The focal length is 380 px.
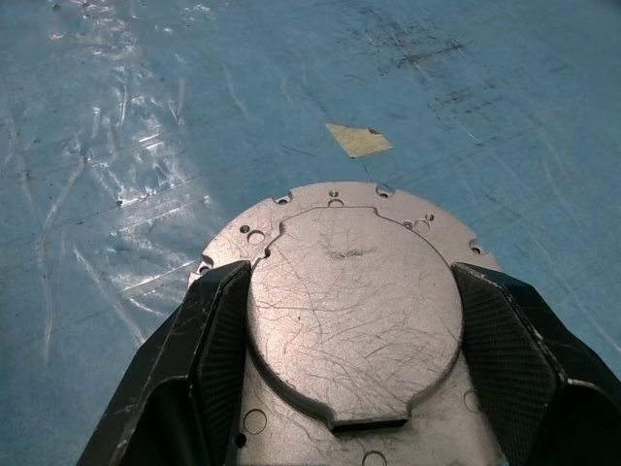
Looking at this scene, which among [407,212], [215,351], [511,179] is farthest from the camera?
[511,179]

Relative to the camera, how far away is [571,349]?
64 mm

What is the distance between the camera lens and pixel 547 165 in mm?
191

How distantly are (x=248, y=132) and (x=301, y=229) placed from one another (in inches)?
4.04

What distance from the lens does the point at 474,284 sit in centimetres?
9.0

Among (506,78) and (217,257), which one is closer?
(217,257)

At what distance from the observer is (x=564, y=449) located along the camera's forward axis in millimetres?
63

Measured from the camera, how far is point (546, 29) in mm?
267

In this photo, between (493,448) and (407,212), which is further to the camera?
(407,212)

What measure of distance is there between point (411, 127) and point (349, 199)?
0.099 metres

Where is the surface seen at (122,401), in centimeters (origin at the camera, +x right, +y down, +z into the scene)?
(-2.8, 2.6, 5.9)

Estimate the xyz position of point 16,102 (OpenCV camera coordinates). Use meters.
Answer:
(-0.148, -0.068, 0.194)

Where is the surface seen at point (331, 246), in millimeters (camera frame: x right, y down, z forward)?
(7, 3, 103)

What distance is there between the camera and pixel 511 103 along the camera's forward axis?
0.217m

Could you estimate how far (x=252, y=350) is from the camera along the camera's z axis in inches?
3.49

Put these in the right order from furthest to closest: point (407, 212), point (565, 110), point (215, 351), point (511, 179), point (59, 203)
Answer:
point (565, 110) → point (511, 179) → point (59, 203) → point (407, 212) → point (215, 351)

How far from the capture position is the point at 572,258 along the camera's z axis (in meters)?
0.162

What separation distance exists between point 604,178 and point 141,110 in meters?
0.237

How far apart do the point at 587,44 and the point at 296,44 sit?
0.200 metres

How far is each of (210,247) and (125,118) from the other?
118mm

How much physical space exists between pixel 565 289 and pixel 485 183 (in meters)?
0.058

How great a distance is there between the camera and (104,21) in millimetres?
239

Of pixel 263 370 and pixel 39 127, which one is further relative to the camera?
pixel 39 127
